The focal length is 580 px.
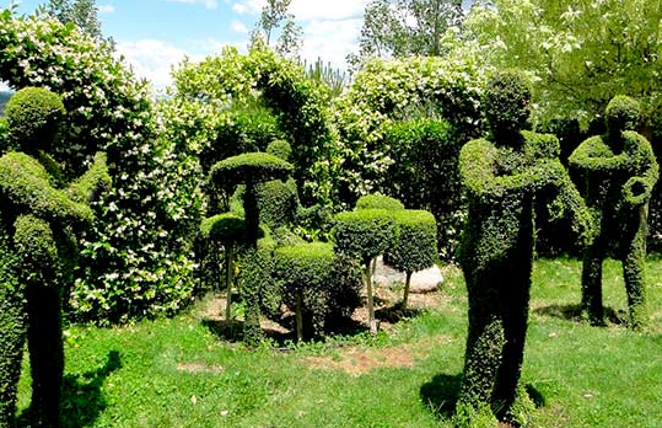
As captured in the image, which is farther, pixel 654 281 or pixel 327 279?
pixel 654 281

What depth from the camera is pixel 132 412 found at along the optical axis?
18.1 feet

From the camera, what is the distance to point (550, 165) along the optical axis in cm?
504

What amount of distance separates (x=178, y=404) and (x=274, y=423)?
3.41 ft

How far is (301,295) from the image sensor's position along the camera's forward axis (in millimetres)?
7671

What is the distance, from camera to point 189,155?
8.92 m

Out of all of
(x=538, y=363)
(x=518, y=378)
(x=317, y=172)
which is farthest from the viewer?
(x=317, y=172)

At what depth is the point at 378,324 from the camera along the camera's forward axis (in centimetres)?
856

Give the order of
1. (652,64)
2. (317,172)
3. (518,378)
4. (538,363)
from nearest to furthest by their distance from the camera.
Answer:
1. (518,378)
2. (538,363)
3. (317,172)
4. (652,64)

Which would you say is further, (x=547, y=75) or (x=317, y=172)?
(x=547, y=75)

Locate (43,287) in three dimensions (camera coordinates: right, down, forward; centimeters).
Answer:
(-238, 60, 473)

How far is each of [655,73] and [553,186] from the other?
359 inches

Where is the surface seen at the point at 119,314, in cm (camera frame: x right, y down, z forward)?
(-305, 144, 826)

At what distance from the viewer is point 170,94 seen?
9.40 meters

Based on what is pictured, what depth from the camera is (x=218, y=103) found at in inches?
370

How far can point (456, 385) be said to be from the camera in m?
6.18

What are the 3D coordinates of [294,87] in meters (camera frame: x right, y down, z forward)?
(-0.62, -2.11, 9.63)

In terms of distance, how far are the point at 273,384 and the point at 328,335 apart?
186cm

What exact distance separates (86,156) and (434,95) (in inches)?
259

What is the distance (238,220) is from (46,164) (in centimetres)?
306

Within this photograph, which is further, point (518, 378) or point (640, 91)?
point (640, 91)

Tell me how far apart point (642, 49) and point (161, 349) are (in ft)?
37.6

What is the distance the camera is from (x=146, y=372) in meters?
6.47
